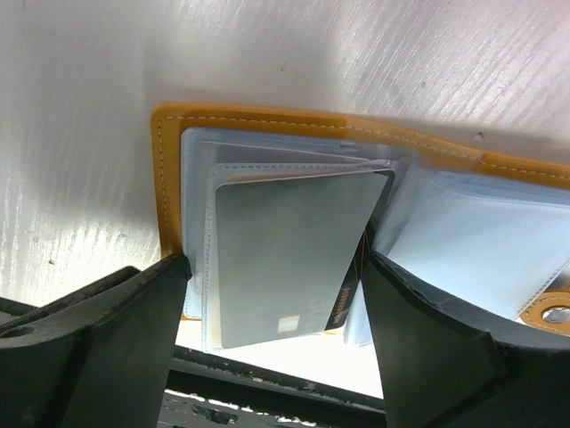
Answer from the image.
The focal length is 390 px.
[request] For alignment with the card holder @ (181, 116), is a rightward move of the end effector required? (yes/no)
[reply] No
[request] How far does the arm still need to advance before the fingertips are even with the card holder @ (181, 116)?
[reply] 15 mm
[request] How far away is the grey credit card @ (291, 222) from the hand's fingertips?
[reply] 25 mm
